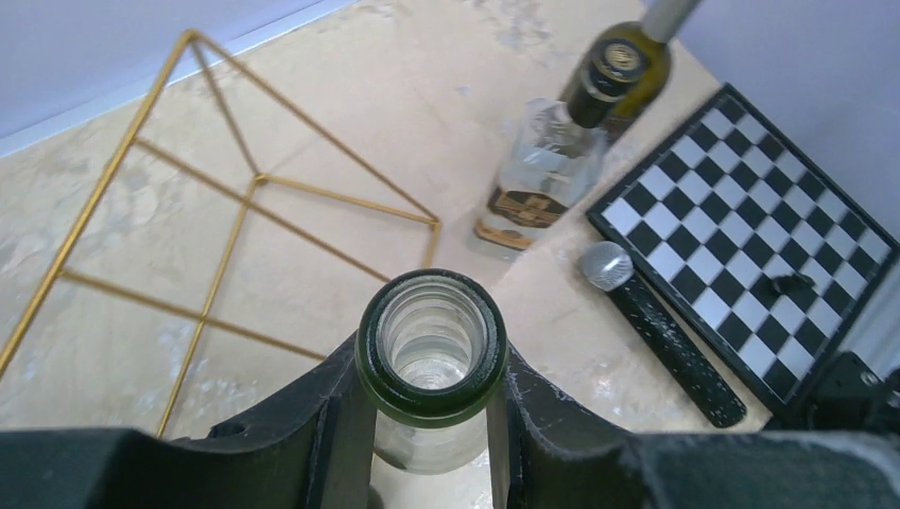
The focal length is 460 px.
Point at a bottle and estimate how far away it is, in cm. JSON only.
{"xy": [548, 174], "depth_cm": 32.6}
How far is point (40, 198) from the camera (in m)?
0.441
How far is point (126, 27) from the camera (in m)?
0.456
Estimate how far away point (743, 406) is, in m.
0.471
